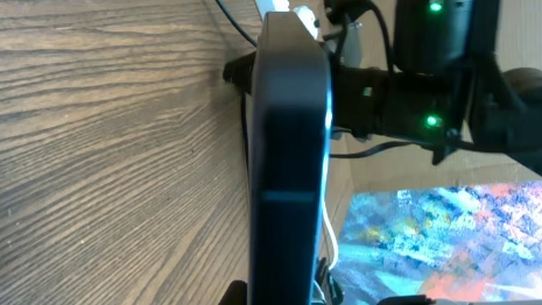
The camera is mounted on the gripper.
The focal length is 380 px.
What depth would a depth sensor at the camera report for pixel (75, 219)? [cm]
21.1

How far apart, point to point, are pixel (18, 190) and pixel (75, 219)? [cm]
3.7

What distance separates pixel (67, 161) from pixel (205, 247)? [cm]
15.4

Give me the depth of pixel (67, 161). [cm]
21.1

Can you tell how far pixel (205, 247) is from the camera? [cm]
32.9

